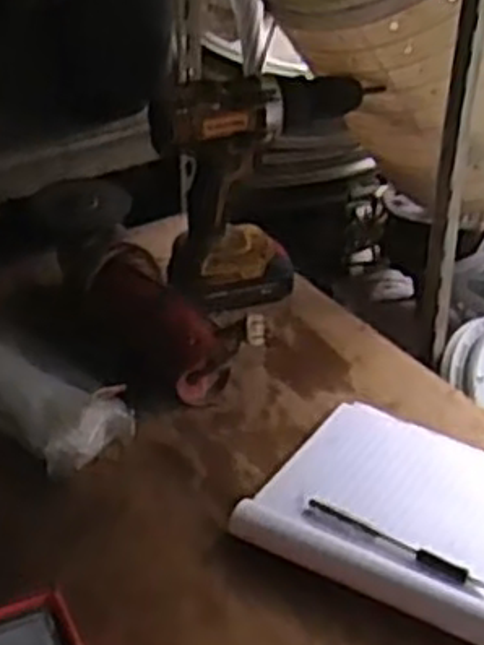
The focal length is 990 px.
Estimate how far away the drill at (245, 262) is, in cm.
93.2
